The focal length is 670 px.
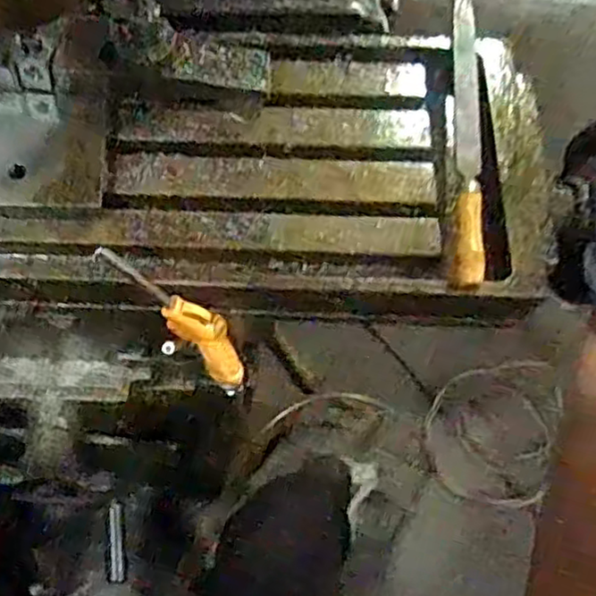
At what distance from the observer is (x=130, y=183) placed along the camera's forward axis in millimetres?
512

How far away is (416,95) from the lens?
0.60 m

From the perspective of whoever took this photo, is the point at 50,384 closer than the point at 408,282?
No

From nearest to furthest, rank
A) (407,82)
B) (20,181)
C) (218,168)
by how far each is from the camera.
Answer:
1. (20,181)
2. (218,168)
3. (407,82)

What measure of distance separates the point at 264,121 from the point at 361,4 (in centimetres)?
13.7

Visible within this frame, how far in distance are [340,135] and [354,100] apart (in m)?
0.04

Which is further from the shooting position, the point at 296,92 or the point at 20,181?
the point at 296,92

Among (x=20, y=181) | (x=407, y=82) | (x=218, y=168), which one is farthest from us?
(x=407, y=82)

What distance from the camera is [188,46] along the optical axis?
52.4 centimetres

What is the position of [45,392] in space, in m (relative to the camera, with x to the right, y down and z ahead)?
(-0.243, 0.090, 0.608)

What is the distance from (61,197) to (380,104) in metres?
0.27

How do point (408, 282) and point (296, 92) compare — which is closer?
point (408, 282)

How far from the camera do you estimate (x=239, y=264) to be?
0.51 meters

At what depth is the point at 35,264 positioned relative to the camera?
477mm

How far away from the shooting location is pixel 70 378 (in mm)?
615

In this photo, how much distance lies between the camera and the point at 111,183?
508 millimetres

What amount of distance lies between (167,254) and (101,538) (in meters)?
0.31

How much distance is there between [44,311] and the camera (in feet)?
1.71

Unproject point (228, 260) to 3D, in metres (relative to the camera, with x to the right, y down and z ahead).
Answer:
(-0.054, -0.028, 0.508)

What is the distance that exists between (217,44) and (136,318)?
243 millimetres

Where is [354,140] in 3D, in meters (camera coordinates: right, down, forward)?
(0.040, -0.123, 0.568)

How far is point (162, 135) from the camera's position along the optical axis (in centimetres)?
53.6

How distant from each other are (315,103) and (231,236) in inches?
5.67
